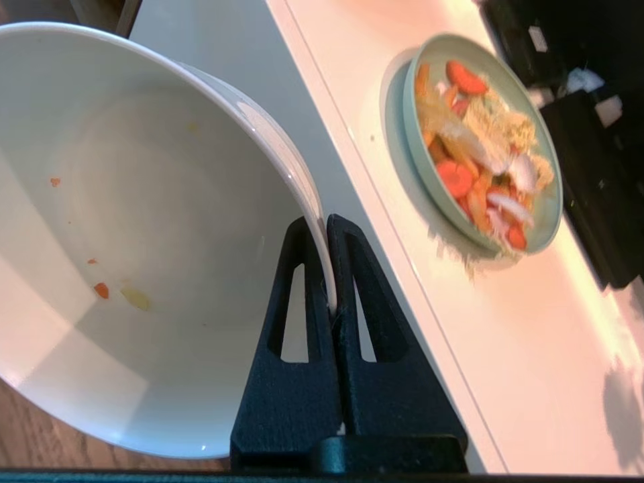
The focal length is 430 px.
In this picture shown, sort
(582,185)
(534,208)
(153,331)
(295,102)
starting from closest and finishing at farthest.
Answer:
(153,331), (295,102), (534,208), (582,185)

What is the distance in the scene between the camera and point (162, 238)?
16.9cm

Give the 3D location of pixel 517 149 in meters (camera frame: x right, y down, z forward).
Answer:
(0.180, -0.084, 0.413)

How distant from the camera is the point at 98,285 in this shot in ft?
0.556

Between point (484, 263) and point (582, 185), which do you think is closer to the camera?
point (484, 263)

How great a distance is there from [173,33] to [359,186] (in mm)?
235

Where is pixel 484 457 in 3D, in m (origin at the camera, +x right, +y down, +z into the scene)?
(0.112, 0.150, 0.306)

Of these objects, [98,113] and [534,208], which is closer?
[98,113]

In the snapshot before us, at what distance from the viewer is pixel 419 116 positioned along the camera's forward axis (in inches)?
13.70

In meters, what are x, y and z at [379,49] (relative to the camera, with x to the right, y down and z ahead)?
(0.049, -0.166, 0.379)

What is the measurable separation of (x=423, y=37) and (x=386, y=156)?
0.553 feet

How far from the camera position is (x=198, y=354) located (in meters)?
0.174

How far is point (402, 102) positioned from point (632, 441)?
0.393 meters

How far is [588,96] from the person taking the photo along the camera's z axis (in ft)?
1.739

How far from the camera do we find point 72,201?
15.6 centimetres

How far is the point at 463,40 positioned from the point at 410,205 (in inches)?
7.27

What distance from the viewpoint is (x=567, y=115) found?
1.693 feet

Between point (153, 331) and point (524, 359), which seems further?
point (524, 359)

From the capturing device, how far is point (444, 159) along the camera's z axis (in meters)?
0.352

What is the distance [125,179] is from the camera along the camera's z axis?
15.6 centimetres

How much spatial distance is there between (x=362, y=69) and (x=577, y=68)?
1.078 ft

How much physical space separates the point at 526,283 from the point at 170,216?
13.64 inches

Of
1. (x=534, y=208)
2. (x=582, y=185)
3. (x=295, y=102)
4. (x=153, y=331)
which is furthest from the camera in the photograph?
(x=582, y=185)
